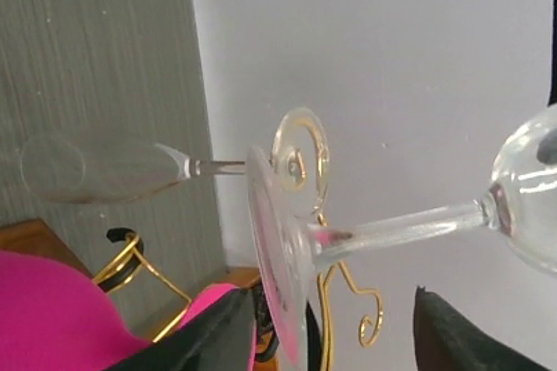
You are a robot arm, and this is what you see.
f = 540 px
By my estimate, the stem seen at x=423, y=226 is 7.2 inches from the camera.
For alignment with the stem seen at x=423, y=226, the direction of travel is right.
